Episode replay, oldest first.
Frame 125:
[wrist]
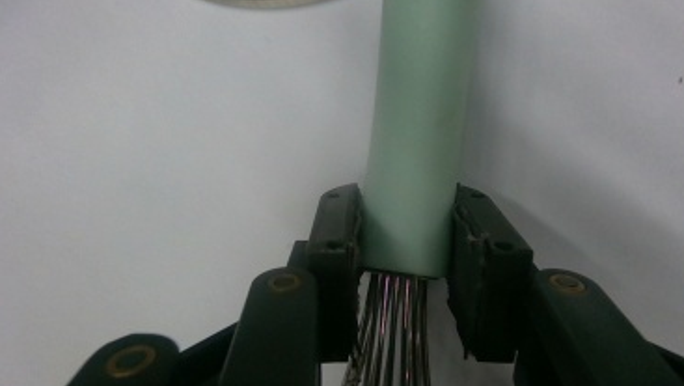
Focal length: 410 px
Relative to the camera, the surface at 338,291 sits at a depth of 77 mm.
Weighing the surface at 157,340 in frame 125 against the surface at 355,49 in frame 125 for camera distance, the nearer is the surface at 157,340 in frame 125.
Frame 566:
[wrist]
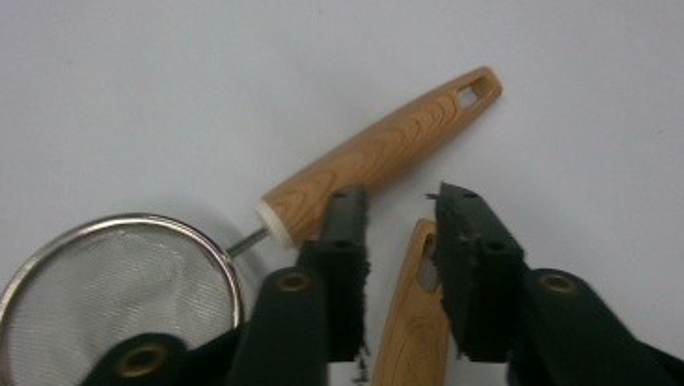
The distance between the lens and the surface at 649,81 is 195 mm.
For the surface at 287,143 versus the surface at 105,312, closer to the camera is the surface at 105,312.
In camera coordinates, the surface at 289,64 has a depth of 197 mm.
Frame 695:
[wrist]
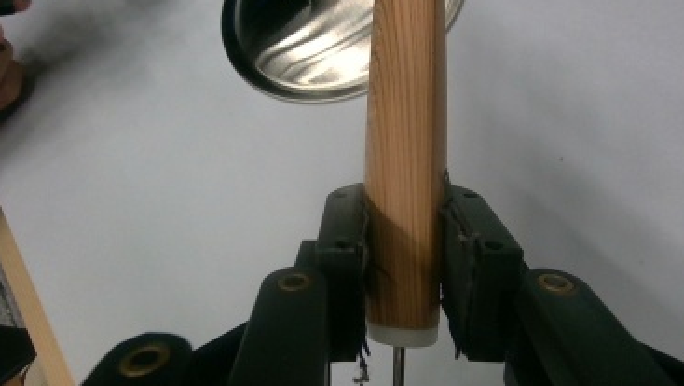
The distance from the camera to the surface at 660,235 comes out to 149 mm.
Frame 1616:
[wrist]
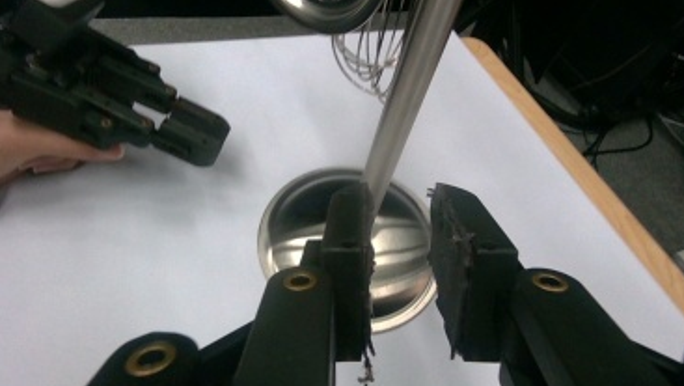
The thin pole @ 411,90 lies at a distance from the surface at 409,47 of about 20 mm.
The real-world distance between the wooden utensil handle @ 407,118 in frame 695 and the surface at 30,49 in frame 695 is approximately 334 mm.
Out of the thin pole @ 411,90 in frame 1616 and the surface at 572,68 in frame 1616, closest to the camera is the thin pole @ 411,90 in frame 1616.
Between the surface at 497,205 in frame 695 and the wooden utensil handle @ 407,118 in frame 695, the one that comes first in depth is the wooden utensil handle @ 407,118 in frame 695.
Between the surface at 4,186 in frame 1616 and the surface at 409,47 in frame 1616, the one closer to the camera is the surface at 409,47 in frame 1616.
